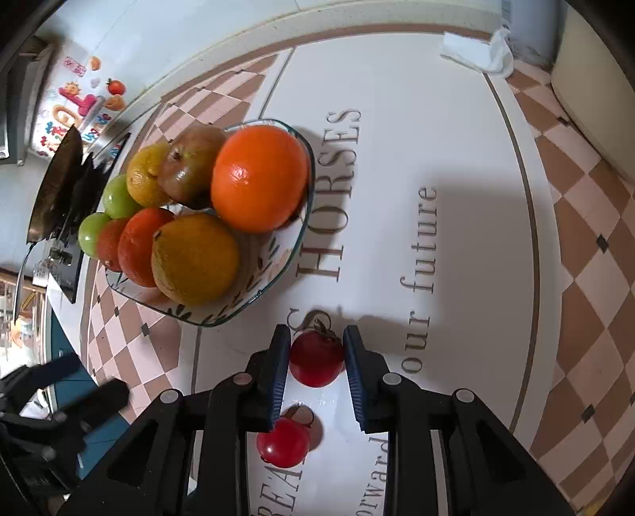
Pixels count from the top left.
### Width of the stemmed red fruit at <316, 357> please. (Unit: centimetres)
About 3.0 centimetres

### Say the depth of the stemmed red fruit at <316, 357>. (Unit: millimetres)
About 115 millimetres

